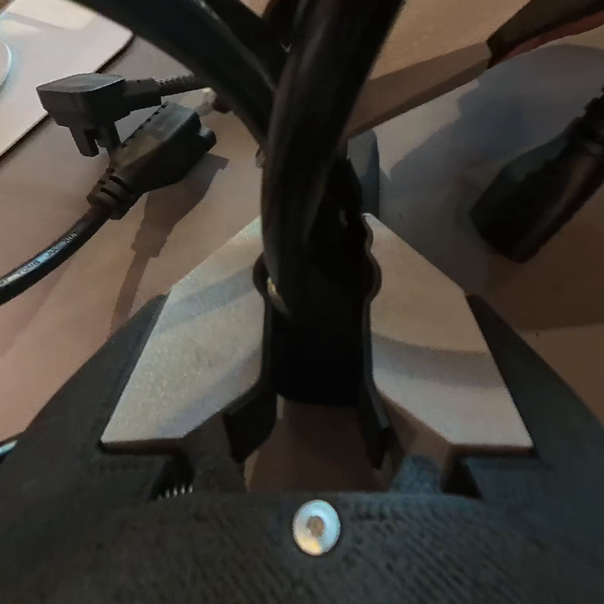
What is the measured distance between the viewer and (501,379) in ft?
0.24

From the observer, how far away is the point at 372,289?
0.328ft

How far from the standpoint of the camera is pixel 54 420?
0.235 ft

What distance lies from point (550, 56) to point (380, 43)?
0.678 ft

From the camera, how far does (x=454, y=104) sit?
18.7cm

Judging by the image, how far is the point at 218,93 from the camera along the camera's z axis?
61mm

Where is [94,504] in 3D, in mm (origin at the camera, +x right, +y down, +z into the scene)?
(-29, 28, 61)

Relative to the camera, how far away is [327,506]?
0.06m

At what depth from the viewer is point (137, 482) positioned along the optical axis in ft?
0.21

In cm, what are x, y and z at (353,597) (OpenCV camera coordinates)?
(0.6, 3.2, 4.9)

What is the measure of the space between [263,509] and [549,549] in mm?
36

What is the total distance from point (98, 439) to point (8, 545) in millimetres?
15

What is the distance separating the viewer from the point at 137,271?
0.645 feet

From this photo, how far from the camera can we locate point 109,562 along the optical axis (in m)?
0.05

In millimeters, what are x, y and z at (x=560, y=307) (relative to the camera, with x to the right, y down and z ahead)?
(104, 1, 153)
